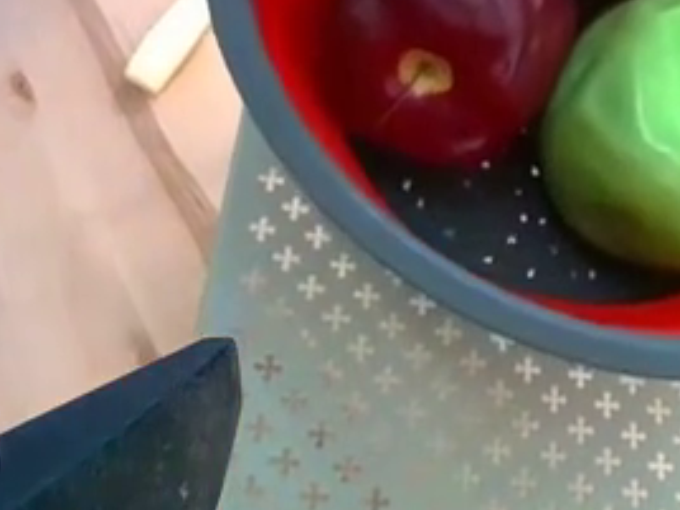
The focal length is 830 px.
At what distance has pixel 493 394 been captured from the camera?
0.229 metres

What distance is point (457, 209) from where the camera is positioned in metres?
0.237

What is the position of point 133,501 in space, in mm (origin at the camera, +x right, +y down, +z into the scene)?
(-19, 24, 85)

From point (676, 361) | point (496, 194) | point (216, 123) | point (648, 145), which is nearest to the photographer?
point (676, 361)

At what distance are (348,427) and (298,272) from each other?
0.151 ft

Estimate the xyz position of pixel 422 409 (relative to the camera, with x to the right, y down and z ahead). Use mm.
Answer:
(23, 42, 226)

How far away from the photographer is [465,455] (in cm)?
22.2

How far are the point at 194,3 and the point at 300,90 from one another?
0.808 ft

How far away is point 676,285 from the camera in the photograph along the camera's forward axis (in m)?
0.215

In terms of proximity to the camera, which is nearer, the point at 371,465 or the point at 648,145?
the point at 648,145

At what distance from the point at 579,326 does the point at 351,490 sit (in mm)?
91

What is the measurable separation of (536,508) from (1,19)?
0.348 meters

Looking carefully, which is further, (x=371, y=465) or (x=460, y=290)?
(x=371, y=465)

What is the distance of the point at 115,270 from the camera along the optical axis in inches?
14.95

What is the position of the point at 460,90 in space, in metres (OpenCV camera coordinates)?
(0.030, -0.040, 0.199)

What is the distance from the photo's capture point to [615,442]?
0.739 feet

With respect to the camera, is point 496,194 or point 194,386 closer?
point 194,386

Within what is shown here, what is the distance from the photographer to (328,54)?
0.676ft

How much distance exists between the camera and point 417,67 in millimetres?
198

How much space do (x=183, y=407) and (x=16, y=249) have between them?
1.020ft

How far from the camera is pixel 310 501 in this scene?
215 millimetres

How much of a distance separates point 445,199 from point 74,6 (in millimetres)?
272

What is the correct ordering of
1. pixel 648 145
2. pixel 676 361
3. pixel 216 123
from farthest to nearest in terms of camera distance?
pixel 216 123 → pixel 648 145 → pixel 676 361
